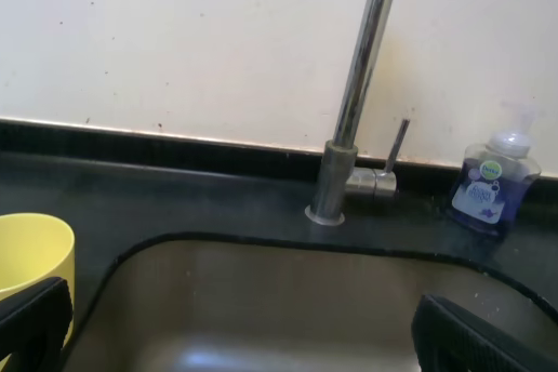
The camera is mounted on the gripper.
Horizontal direction the yellow cup at pixel (0, 261) must be moved in the image to align with the gripper: right.
On the horizontal axis of the image, the gripper is positioned relative to the faucet at pixel (357, 102) on the left.
The faucet at pixel (357, 102) is the target; the vertical direction the yellow cup at pixel (0, 261) needs to travel in the image is up.
depth from camera, the faucet at pixel (357, 102) vs the yellow cup at pixel (0, 261): farther
